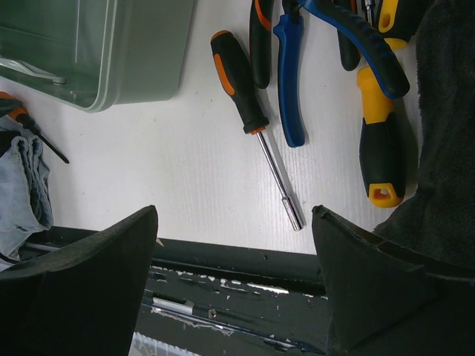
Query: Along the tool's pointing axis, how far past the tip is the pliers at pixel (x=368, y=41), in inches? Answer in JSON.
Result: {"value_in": 3.8}
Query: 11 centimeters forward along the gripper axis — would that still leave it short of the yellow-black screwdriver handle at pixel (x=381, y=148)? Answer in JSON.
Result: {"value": false}
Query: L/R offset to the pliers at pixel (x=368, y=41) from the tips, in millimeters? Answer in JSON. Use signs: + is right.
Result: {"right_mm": 83}
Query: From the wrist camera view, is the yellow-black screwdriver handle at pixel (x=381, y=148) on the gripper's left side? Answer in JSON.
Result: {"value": false}
